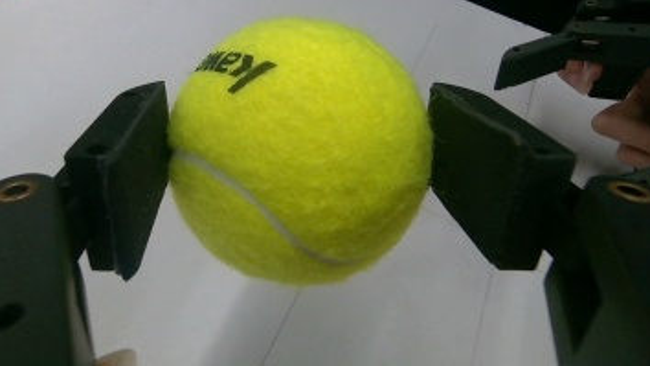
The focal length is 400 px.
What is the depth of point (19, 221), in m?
0.064
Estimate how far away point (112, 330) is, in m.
0.187
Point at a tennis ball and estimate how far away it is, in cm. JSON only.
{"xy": [300, 149], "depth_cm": 6.7}
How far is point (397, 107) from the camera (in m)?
0.074
